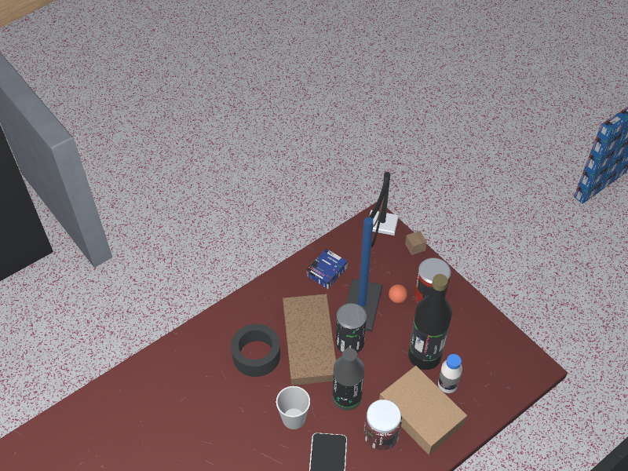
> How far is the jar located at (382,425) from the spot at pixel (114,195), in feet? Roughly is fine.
5
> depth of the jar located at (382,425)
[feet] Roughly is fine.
6
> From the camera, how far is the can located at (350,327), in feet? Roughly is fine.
6
